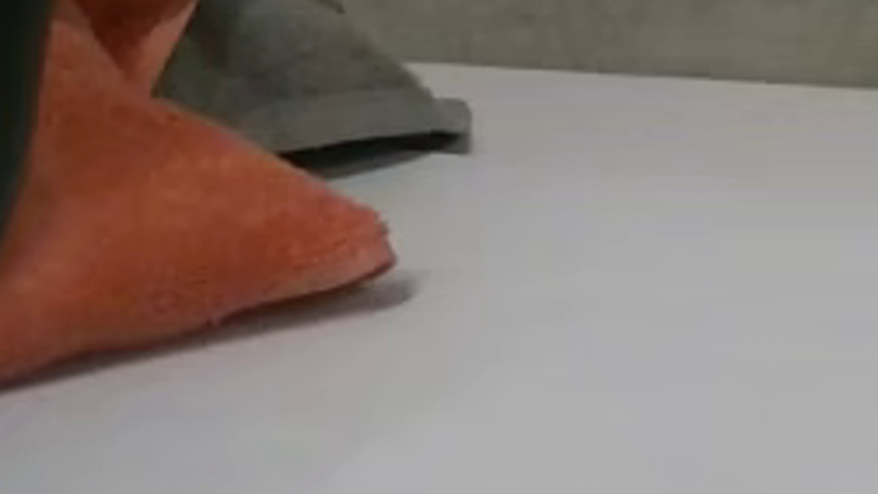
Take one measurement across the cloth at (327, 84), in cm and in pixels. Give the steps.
True size ≈ 12.3 cm
Opposite edges: (193, 15), (445, 146)
Apparent size = √((445 − 193)² + (146 − 15)²) = 284 px
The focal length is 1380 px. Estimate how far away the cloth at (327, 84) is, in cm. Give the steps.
Depth = focal length × true size / apparent size = 1380 × 12.3 / 284 = 59.8 cm
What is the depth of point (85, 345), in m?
0.393
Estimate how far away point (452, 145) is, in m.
0.623
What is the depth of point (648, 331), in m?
0.393
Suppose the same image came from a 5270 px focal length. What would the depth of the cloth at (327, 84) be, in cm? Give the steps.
Depth = focal length × true size / apparent size = 5270 × 12.3 / 284 = 228.2 cm
